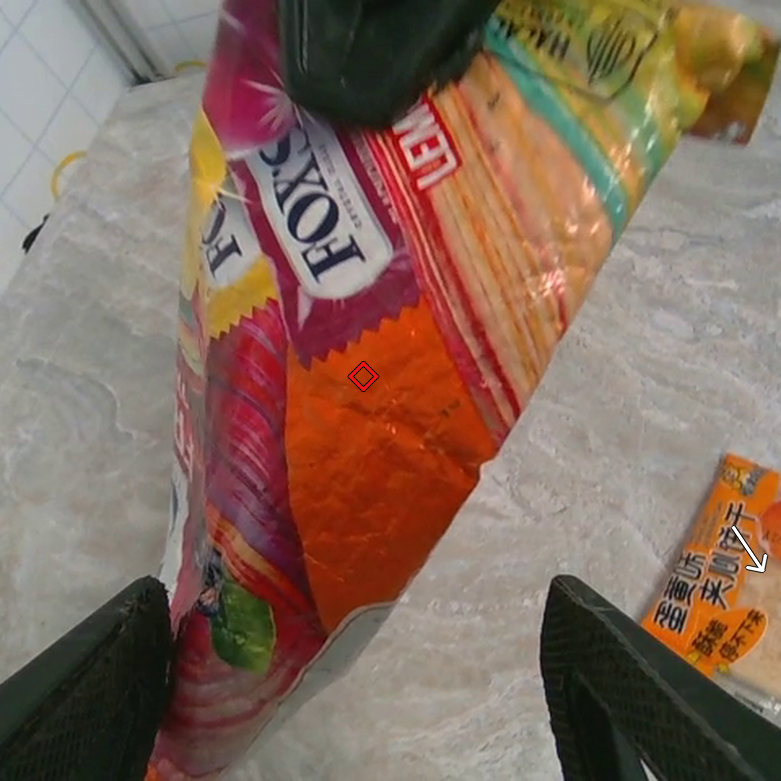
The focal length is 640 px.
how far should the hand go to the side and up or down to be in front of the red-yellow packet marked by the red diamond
To center the red-yellow packet marked by the red diamond on the tool axis, the gripper moves 0.0 inches right and 1.7 inches up.
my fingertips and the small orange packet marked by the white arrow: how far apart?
From the fingertips, the distance to the small orange packet marked by the white arrow comes to 9.2 inches.
